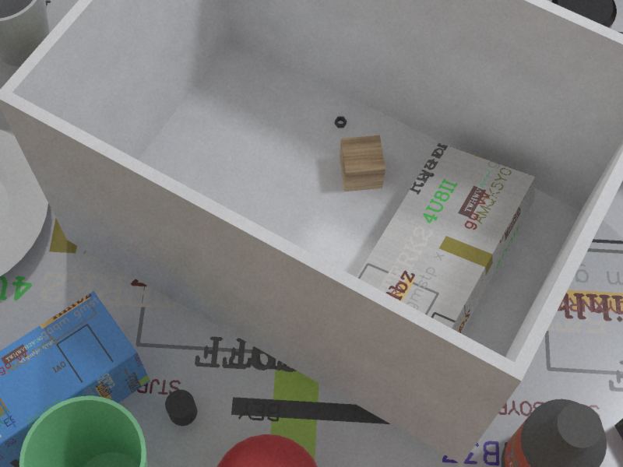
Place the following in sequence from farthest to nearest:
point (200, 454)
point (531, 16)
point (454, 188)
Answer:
1. point (454, 188)
2. point (200, 454)
3. point (531, 16)

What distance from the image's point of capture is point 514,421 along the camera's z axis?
75.8 cm

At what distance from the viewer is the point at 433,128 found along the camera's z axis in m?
0.856

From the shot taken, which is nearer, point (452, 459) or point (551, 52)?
point (551, 52)

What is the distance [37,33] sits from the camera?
870 mm

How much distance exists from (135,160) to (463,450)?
0.325m

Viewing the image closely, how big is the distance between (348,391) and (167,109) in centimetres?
30.7

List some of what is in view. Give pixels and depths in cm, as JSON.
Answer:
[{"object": "bottle", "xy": [557, 437], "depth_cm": 63.7}, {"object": "block", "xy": [362, 163], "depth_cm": 81.7}]

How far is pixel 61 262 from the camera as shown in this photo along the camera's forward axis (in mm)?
813

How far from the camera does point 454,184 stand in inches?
31.50

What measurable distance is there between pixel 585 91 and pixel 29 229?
1.530 ft

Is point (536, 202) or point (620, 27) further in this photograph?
point (620, 27)

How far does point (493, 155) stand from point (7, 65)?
0.461 metres

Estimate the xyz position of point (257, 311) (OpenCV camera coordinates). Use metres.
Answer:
(-0.040, 0.058, 0.702)

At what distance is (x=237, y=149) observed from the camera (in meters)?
0.861

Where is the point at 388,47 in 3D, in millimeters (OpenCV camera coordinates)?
(64, -155, 793)

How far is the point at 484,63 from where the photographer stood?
29.27 inches

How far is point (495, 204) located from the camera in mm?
783
